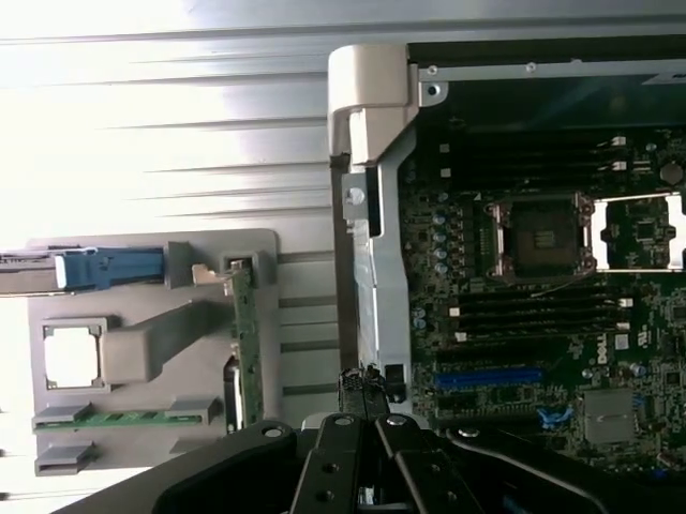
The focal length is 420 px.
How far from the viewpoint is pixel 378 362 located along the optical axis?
0.698 feet

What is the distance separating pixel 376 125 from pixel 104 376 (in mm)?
199

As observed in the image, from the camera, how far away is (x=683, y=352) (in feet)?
1.218

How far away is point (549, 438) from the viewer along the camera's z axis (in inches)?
14.52

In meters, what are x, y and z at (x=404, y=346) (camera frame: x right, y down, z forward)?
(0.031, 0.042, 0.210)

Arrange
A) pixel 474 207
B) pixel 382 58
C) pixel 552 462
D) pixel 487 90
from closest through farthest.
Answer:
pixel 552 462 → pixel 382 58 → pixel 487 90 → pixel 474 207

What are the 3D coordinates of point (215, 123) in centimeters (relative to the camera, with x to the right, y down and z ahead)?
(-11.1, -12.2, 37.1)

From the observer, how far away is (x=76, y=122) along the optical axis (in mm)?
369

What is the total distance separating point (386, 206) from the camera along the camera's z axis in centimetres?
22.3

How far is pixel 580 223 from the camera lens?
14.20 inches

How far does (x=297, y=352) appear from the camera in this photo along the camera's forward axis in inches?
14.96

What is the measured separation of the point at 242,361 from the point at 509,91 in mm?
243

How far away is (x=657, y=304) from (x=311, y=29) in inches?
15.37

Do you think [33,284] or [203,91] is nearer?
[33,284]

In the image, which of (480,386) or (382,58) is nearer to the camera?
(382,58)

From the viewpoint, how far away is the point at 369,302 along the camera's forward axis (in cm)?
23.9

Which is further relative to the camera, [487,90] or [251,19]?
[251,19]

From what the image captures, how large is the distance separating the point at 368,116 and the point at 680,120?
12.21 inches

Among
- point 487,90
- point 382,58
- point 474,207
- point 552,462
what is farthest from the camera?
point 474,207

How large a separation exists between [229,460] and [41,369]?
37.0cm

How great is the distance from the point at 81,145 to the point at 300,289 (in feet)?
0.761

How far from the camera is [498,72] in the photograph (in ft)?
0.687

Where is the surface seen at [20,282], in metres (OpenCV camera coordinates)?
(-0.167, 0.011, 0.217)
